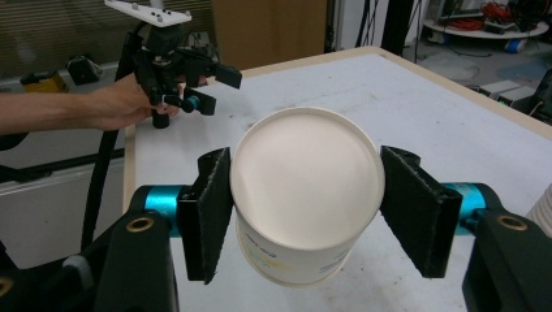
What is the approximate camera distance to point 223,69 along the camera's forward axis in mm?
401

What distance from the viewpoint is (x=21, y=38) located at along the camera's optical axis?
203.6cm

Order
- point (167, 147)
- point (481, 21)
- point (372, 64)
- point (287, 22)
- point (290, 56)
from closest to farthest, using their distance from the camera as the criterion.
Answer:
1. point (167, 147)
2. point (372, 64)
3. point (287, 22)
4. point (290, 56)
5. point (481, 21)

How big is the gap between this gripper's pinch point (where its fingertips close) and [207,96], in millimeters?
251

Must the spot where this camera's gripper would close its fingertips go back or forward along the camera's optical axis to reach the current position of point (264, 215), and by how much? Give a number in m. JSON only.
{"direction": "back", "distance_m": 0.024}

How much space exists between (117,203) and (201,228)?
1274 mm

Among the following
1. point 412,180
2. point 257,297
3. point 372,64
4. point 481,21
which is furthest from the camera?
point 481,21

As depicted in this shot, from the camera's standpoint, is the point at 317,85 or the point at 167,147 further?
the point at 317,85

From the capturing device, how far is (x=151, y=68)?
348mm

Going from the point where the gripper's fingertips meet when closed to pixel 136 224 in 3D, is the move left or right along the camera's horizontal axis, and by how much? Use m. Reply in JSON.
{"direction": "left", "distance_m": 0.041}

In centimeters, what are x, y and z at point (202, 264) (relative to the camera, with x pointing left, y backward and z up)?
(1.9, -7.4, -2.9)

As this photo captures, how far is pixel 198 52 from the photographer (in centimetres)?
40.6

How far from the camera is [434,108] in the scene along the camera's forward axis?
433 mm

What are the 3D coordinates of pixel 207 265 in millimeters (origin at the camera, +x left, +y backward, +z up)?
(18, -76, -30)

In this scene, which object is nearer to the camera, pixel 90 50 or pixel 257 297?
pixel 257 297

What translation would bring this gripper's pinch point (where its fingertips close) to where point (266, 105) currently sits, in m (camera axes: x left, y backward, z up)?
(0.024, -0.354, 0.088)

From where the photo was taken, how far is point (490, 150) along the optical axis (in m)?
0.350

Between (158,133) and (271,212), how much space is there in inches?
14.76

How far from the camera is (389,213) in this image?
0.308 feet

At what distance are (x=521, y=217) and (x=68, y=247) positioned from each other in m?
1.273

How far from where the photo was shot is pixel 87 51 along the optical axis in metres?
2.240

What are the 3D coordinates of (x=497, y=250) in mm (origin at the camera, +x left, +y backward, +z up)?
(-45, -57, -19)

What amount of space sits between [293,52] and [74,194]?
1.577 metres

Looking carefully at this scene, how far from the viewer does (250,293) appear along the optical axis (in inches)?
9.00

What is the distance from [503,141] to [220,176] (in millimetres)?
416

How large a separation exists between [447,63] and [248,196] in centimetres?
263.9

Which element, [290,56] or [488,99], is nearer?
[488,99]
